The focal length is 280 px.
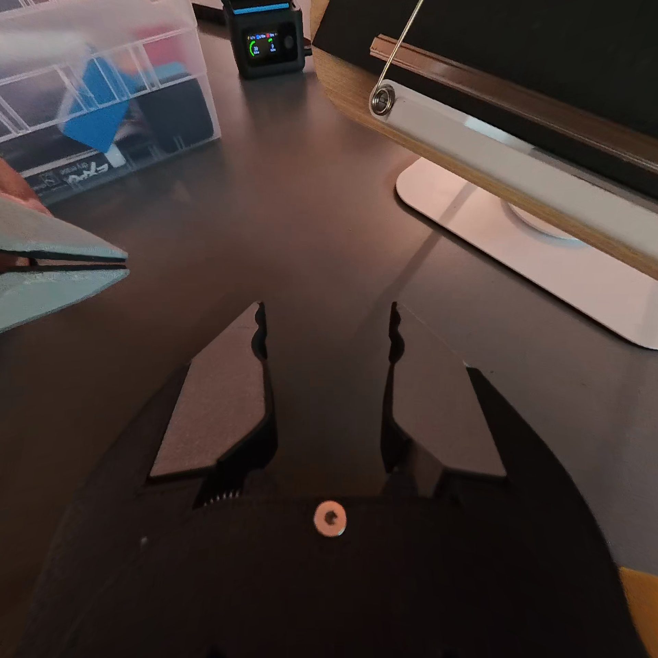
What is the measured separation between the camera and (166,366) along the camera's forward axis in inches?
6.76

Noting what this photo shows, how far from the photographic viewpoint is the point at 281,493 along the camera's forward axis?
0.142 m

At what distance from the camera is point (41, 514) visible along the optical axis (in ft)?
0.455

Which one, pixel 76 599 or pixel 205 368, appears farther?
pixel 205 368

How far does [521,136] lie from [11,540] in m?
0.299

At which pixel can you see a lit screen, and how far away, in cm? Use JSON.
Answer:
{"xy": [267, 46], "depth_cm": 28.9}

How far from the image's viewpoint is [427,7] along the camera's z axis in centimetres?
12.1

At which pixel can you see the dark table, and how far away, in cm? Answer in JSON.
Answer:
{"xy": [284, 213], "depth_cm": 22.7}

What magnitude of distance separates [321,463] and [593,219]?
0.159 metres

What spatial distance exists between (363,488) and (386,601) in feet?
0.365

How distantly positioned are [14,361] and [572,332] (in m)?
0.356

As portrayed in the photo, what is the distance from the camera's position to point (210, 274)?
0.201m

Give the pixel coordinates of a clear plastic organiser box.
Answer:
(107, 89)

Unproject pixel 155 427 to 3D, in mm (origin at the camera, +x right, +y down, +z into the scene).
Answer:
(-44, 25, 70)

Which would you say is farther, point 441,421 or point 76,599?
point 441,421

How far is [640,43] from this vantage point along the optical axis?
0.093 m

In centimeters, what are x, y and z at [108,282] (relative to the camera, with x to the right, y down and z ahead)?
(-7.9, -1.7, 9.9)

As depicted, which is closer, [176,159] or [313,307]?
[313,307]

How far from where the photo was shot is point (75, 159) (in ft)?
0.724

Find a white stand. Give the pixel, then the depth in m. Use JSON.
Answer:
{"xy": [498, 249], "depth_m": 0.204}

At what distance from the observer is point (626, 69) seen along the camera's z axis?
0.097 m
